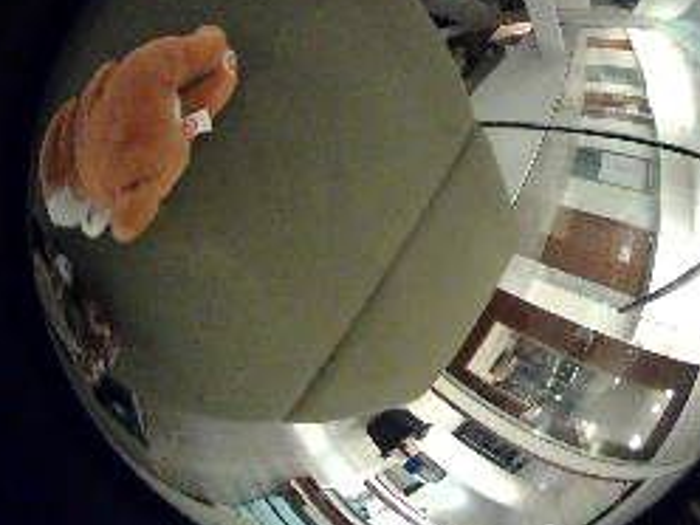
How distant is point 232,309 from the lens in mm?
235

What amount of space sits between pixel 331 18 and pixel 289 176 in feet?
0.569

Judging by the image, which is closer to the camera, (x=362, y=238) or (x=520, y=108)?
(x=362, y=238)

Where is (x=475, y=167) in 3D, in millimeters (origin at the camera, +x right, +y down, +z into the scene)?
(234, -173, 326)

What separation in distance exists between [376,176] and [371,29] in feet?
0.590

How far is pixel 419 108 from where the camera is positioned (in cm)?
22.1

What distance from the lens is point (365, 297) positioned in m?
0.331

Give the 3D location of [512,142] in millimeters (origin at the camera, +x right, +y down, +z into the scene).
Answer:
(1833, -1319, 1685)

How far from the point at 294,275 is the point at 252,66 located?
0.215 m

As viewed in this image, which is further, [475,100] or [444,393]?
[475,100]

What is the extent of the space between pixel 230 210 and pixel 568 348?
1894mm

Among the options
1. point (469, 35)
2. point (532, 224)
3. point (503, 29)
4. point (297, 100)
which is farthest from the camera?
point (469, 35)

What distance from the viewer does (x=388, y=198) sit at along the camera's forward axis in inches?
10.54

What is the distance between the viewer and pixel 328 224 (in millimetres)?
244

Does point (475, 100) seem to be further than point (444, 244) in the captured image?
Yes

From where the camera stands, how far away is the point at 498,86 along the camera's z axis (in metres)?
2.078

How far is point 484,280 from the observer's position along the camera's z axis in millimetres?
558

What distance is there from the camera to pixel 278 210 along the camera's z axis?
0.692ft

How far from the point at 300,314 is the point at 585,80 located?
4.786m

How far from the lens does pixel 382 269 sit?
322mm

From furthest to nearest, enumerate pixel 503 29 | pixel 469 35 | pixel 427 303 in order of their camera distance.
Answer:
1. pixel 469 35
2. pixel 503 29
3. pixel 427 303

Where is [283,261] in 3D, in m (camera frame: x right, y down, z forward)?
(-0.073, 0.000, 0.239)

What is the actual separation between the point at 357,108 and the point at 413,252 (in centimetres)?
23.1
